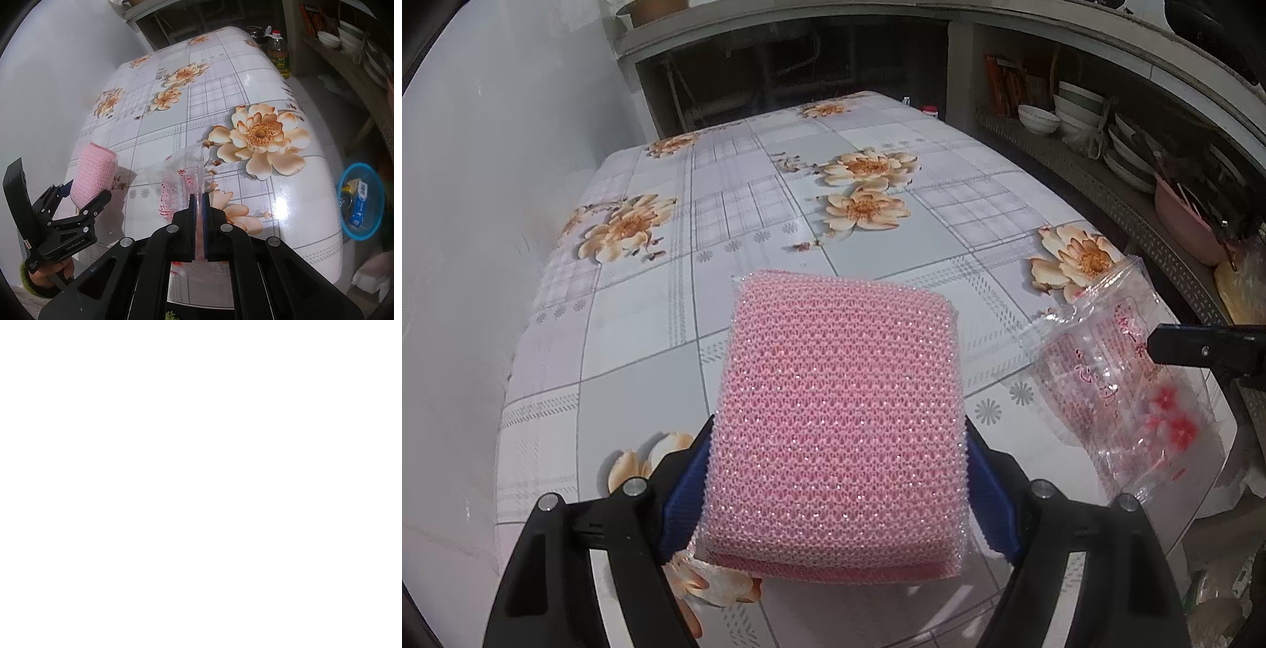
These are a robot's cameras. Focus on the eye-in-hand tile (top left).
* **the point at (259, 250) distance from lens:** 6.4 cm
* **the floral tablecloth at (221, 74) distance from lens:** 26.0 cm
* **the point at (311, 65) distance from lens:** 63.0 cm
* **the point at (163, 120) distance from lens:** 25.1 cm
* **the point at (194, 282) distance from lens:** 12.7 cm
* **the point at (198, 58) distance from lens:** 32.8 cm
